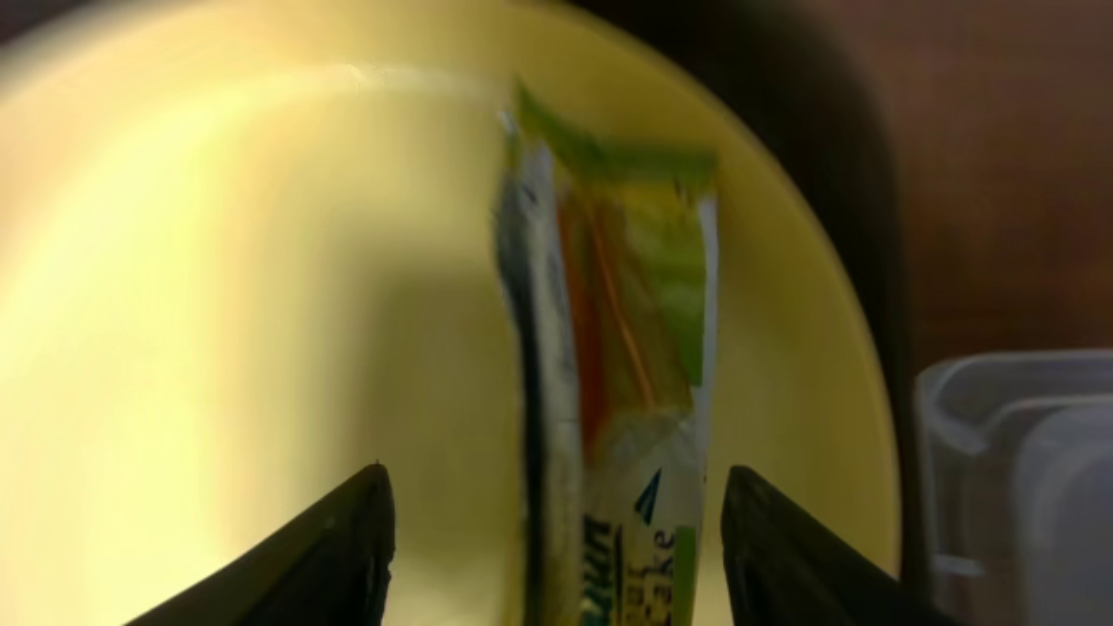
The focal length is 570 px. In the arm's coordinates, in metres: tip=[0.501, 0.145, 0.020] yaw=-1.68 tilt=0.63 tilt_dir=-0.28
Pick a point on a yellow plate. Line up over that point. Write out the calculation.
Yellow plate: at (256, 341)
Where the gripper would land: (544, 508)
Error right in the picture ≈ -0.057 m
Error up in the picture ≈ 0.031 m
Picture right, in the arm's axes = (cos(yaw), sin(yaw)) = (cos(-1.68), sin(-1.68)) = (-0.109, -0.994)
Picture up, in the arm's axes = (-sin(yaw), cos(yaw)) = (0.994, -0.109)
Move = error right × picture right + error up × picture up = -0.057 × (-0.109, -0.994) + 0.031 × (0.994, -0.109) = (0.037, 0.053) m
New position = tip + move = (0.501, 0.145) + (0.037, 0.053) = (0.538, 0.198) m
Length of the move = √(0.037² + 0.053²) = 0.065 m
Lined up before moving (within 0.02 m)? 0.065 ≥ 0.02, so no
